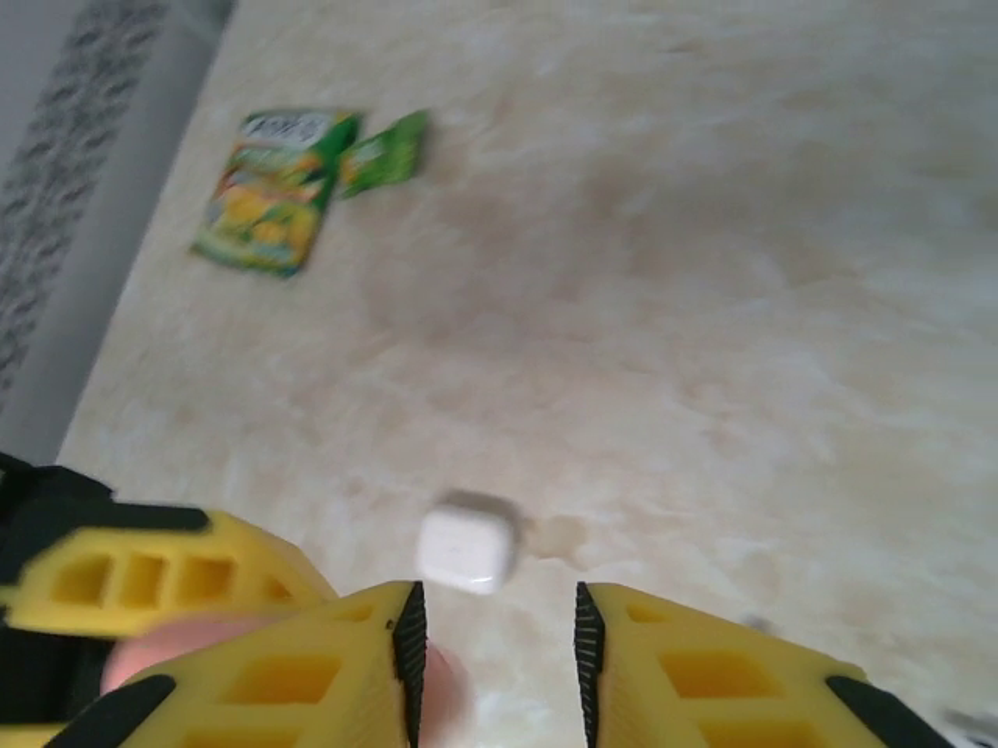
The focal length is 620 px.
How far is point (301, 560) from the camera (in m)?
0.14
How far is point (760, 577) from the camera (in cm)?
29.2
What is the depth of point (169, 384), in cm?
53.7
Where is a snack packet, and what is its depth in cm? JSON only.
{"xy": [272, 195], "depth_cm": 49.9}
